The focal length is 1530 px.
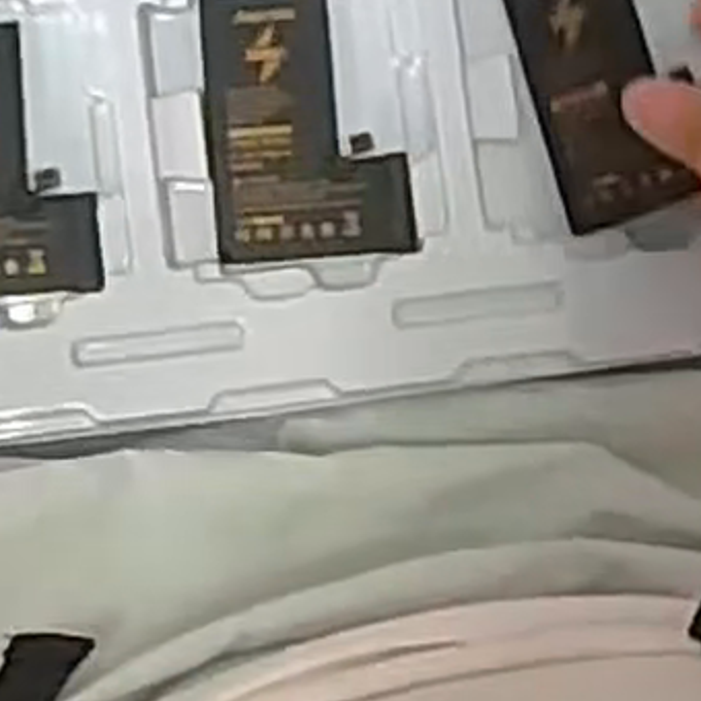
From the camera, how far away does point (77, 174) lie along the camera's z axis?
0.45 meters

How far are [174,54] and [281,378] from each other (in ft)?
0.33

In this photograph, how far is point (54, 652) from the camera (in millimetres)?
399

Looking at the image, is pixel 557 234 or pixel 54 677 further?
pixel 557 234

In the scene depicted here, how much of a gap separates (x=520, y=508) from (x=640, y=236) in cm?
8.6

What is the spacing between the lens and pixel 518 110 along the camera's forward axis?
0.45 meters

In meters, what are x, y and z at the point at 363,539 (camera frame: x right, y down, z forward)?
(0.004, 0.053, 0.444)

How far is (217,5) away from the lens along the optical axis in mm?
447

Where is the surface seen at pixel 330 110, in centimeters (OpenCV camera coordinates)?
(-0.6, -7.1, 45.1)

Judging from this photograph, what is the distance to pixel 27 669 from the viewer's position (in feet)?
1.30

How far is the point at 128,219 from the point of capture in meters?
0.45

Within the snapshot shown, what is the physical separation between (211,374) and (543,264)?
10.1cm

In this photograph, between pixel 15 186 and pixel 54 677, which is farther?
pixel 15 186

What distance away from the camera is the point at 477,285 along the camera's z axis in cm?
44.3

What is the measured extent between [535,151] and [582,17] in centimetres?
4.1

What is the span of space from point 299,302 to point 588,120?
0.10 m

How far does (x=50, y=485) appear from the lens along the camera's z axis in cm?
41.4

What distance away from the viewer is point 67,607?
414 mm

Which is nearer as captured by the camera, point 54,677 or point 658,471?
point 54,677

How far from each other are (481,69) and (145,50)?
9.9cm

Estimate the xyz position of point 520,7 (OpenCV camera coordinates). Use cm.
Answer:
(5.1, -10.2, 45.0)
